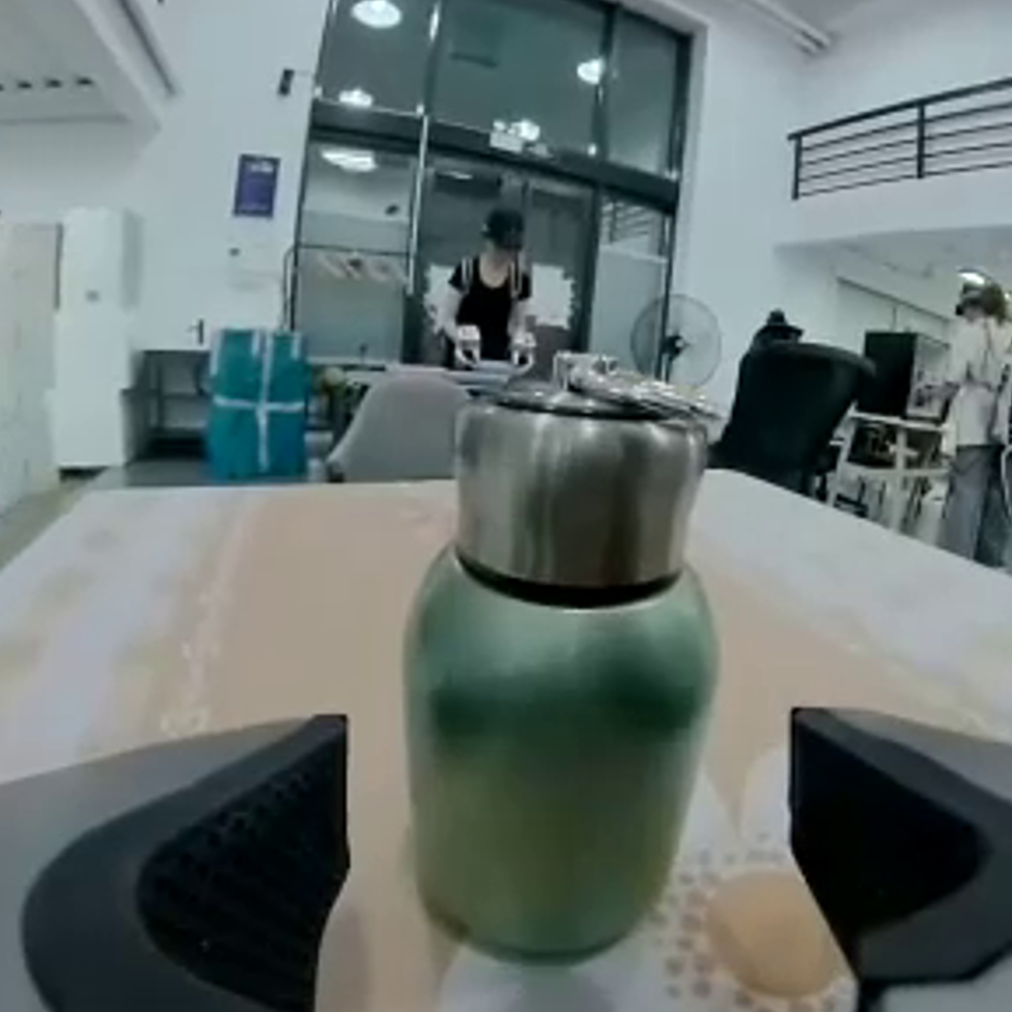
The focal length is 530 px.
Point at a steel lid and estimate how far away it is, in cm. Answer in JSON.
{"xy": [583, 495], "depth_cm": 9.0}
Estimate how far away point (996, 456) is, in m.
2.317
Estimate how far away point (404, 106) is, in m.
3.747
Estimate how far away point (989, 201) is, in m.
3.490
